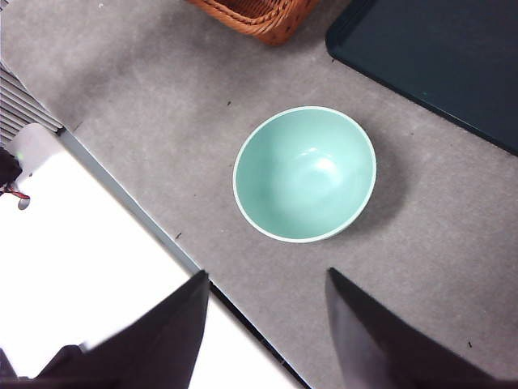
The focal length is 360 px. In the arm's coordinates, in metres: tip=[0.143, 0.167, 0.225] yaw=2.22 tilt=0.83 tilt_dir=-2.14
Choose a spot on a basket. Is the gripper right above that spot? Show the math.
Basket: at (270, 20)
Where the gripper would land: (350, 321)
Gap right in the image ≈ -0.045 m
Gap up in the image ≈ 0.269 m
Image right, in the arm's axes = (cos(yaw), sin(yaw)) = (cos(2.22), sin(2.22)) = (-0.605, 0.797)
Image up, in the arm's axes = (-sin(yaw), cos(yaw)) = (-0.797, -0.605)
Move = gap right × image right + gap up × image up = -0.045 × (-0.605, 0.797) + 0.269 × (-0.797, -0.605) = (-0.187, -0.199) m
New position = tip + move = (0.143, 0.167) + (-0.187, -0.199) = (-0.044, -0.032) m
Distance to move = √((-0.187)² + (-0.199)²) = 0.273 m
Lined up (within 0.02 m)? 0.273 ≥ 0.02, so no
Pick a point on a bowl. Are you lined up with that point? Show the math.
Bowl: at (304, 177)
Where the gripper would land: (350, 321)
Gap right in the image ≈ -0.033 m
Gap up in the image ≈ 0.132 m
Image right, in the arm's axes = (cos(yaw), sin(yaw)) = (cos(2.22), sin(2.22)) = (-0.605, 0.797)
Image up, in the arm's axes = (-sin(yaw), cos(yaw)) = (-0.797, -0.605)
Move = gap right × image right + gap up × image up = -0.033 × (-0.605, 0.797) + 0.132 × (-0.797, -0.605) = (-0.085, -0.106) m
New position = tip + move = (0.143, 0.167) + (-0.085, -0.106) = (0.058, 0.061) m
Distance to move = √((-0.085)² + (-0.106)²) = 0.136 m
Lined up (within 0.02 m)? 0.136 ≥ 0.02, so no
